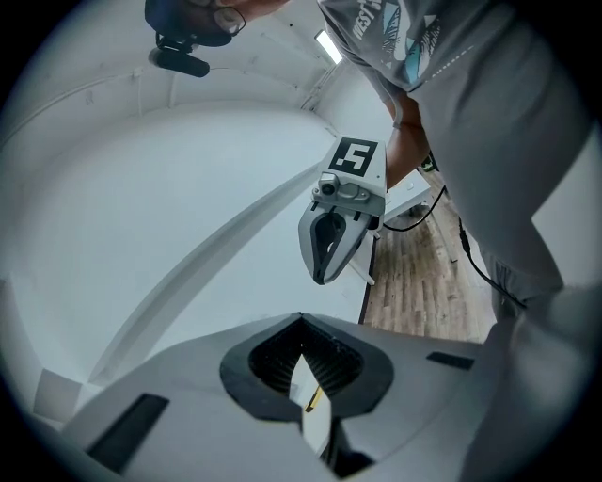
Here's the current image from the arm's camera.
Relative to the camera, the spot at 203,211 sits at a depth of 695 mm.
Relative to the camera, the spot at 293,133 sits at a depth of 1780 mm.
Relative to the camera, the spot at 194,188 sits at a depth of 711 mm.
Relative to the camera, the spot at 265,280 sits at a depth of 895 mm.
Relative to the camera, the spot at 385,300 sits at a depth of 1196 mm.
Relative to the camera, the spot at 288,122 sits at a depth of 1904 mm.
